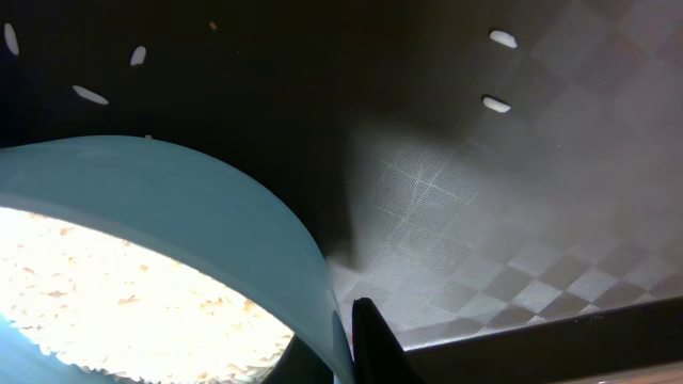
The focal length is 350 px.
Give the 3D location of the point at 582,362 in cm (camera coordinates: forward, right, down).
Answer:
(11.1, 7.7, 5.5)

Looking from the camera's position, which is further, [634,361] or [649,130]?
[634,361]

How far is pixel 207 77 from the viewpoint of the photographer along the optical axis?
0.077 metres

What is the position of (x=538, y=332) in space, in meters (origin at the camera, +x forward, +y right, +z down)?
(0.120, 0.068, 0.049)

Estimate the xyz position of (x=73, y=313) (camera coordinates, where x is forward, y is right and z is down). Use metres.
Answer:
(0.099, -0.078, 0.035)

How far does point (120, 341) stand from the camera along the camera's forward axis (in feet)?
0.351

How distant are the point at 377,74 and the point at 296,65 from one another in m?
0.018

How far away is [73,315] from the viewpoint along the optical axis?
100 millimetres

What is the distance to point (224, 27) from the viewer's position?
0.072 metres

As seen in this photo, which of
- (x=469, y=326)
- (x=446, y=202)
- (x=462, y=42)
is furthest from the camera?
(x=469, y=326)

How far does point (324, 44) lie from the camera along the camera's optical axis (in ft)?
0.241

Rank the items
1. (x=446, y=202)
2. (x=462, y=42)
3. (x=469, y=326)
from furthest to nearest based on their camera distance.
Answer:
(x=469, y=326)
(x=446, y=202)
(x=462, y=42)

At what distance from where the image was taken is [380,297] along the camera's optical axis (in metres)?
0.112

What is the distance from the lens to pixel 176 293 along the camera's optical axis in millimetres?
96

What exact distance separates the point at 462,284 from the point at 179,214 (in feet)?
0.280

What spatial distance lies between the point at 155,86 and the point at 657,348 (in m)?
0.163

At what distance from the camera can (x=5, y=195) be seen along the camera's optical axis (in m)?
0.055

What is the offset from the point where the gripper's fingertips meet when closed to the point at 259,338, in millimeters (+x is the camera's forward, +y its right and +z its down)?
(10, -25, 11)

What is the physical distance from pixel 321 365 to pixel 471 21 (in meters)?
0.074

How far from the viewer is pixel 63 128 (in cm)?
8.2

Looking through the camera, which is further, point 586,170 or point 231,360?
point 231,360

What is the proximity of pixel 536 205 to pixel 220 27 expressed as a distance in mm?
90

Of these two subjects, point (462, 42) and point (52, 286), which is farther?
point (52, 286)

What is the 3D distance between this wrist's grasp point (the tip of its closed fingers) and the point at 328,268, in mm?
15

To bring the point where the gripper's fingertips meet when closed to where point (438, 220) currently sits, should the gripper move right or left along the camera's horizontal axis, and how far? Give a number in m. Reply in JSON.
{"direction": "right", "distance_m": 0.027}

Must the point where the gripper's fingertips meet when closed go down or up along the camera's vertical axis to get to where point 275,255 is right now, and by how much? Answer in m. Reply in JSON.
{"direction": "up", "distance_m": 0.020}

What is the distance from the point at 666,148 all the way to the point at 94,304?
159 millimetres
